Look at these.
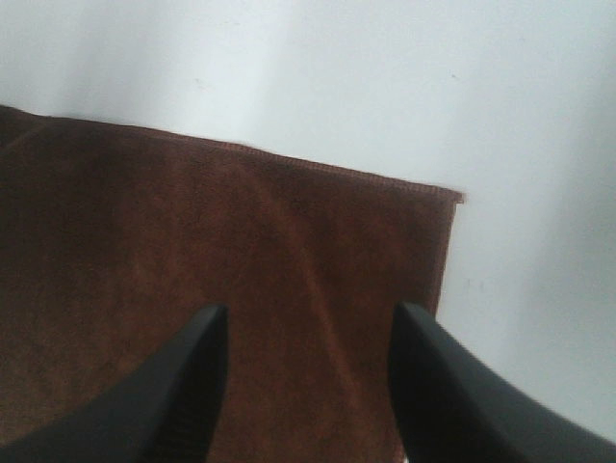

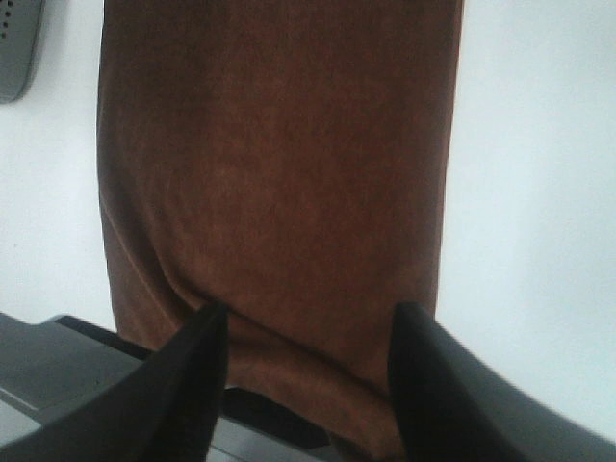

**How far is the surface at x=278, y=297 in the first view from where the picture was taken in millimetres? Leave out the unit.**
249

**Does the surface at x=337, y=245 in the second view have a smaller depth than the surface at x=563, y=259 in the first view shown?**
no

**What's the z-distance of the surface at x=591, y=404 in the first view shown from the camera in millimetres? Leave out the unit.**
214

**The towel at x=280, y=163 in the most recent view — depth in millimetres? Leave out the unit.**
365

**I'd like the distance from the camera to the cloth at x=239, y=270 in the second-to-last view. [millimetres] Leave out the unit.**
255

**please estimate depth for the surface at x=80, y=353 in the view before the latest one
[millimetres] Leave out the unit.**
274

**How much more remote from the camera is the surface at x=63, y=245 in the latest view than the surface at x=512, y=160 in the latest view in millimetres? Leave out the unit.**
155

